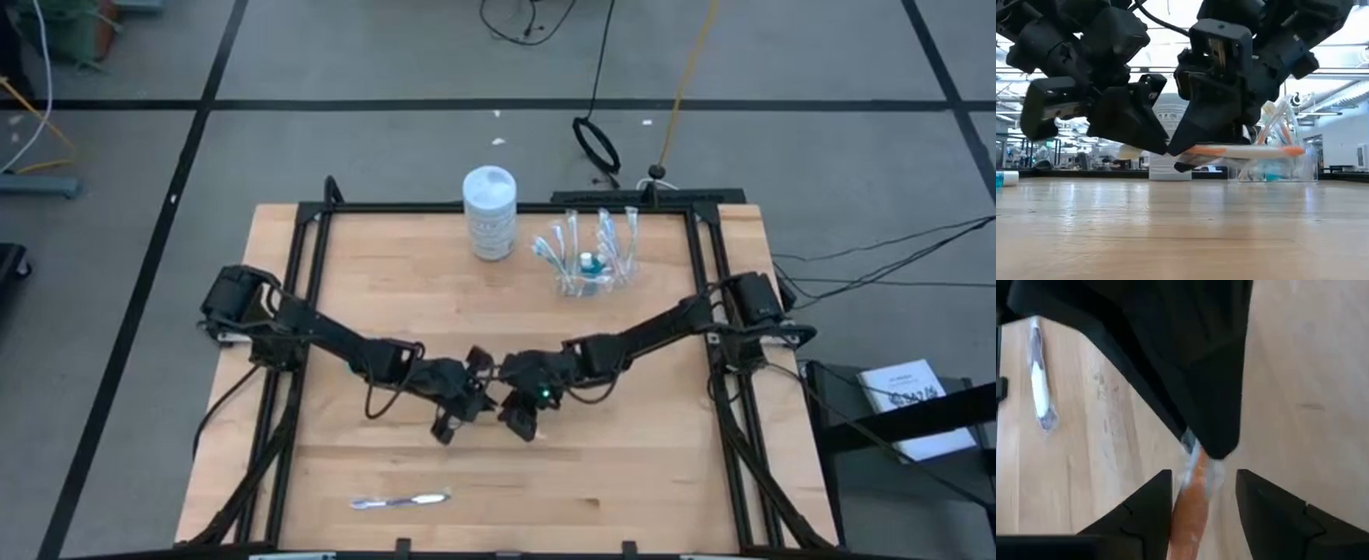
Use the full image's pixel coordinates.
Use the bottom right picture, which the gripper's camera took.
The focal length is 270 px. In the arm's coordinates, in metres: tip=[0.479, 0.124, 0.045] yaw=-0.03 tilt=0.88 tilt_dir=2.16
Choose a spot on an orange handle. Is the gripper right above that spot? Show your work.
Orange handle: at (1189, 512)
Going straight down, the gripper lands at: (1204, 478)
Offset right in the picture ≈ 0.001 m
Offset up in the picture ≈ -0.013 m
Picture right, in the arm's axes = (cos(yaw), sin(yaw)) = (cos(-0.03), sin(-0.03)) = (1.000, -0.030)
Picture up, in the arm's axes = (-sin(yaw), cos(yaw)) = (0.030, 1.000)
Move = offset right × picture right + offset up × picture up = 0.001 × (1.000, -0.030) + (-0.013) × (0.030, 1.000) = (0.001, -0.013) m
Goal = tip + move = (0.479, 0.124) + (0.001, -0.013) = (0.480, 0.111) m
Length of the move = √(0.001² + (-0.013)²) = 0.013 m
Lined up (within 0.02 m)? 0.013 < 0.02, so yes
